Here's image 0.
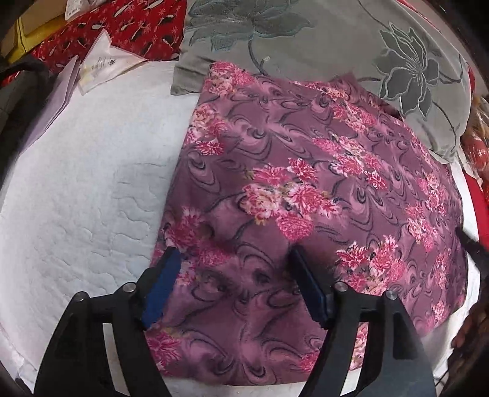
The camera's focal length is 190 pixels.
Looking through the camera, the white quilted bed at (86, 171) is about 142 millimetres away.
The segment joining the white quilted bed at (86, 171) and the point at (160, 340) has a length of 167 millimetres.
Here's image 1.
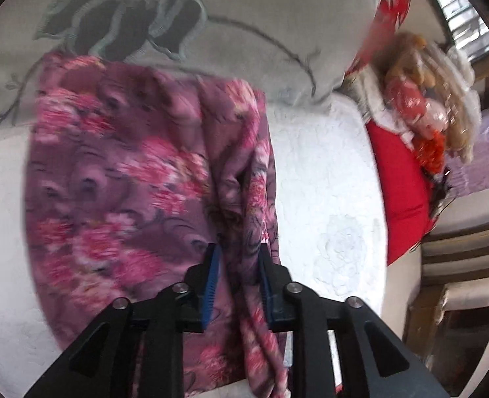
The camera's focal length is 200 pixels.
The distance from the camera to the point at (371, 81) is 472 millimetres.
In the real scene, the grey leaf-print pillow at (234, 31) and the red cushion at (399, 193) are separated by 521 millimetres, point to point.
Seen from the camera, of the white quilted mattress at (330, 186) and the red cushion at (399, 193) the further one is the red cushion.
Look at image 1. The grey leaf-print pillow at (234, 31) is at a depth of 139 millimetres.
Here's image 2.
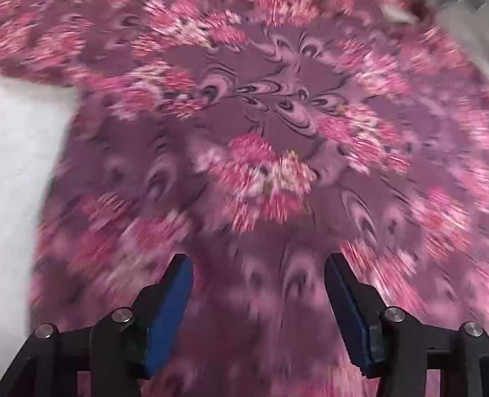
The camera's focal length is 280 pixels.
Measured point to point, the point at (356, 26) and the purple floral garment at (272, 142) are 159 millimetres apart.
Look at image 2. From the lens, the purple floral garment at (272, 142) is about 165 millimetres away.
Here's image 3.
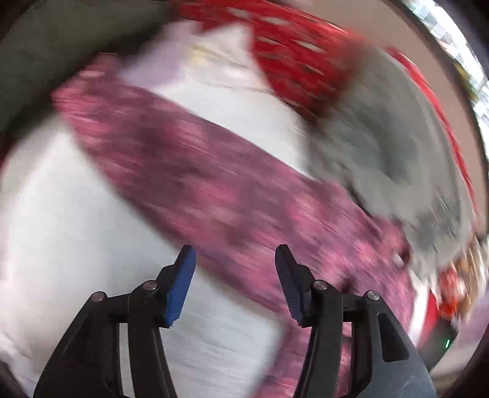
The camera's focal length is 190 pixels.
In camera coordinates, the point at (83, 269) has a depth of 105 millimetres.
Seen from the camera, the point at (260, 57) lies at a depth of 288 millimetres.
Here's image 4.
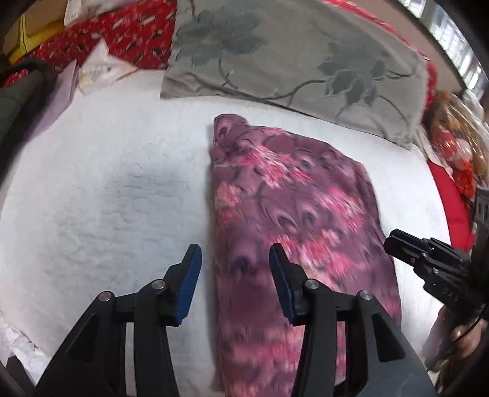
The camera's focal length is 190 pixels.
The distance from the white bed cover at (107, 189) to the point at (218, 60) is 258 millimetres.
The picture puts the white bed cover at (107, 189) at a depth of 176 millimetres.
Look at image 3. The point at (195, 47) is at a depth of 267 millimetres.
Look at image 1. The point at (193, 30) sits 128 millimetres from the camera.
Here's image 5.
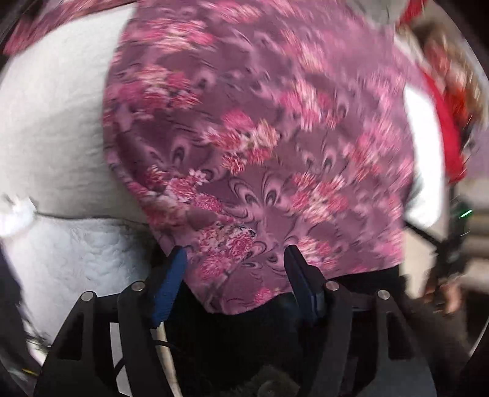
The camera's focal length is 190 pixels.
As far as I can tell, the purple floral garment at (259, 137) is 148 millimetres from the camera.
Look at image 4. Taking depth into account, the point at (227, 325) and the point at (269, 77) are 337 millimetres apart.
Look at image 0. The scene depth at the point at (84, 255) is 108 millimetres.
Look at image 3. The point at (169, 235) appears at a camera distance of 146 millimetres.
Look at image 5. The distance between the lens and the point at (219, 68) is 130 millimetres.
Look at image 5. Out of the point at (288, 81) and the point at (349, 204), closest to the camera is the point at (288, 81).
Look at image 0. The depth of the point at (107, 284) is 102 millimetres.
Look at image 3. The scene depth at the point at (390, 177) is 211 millimetres.
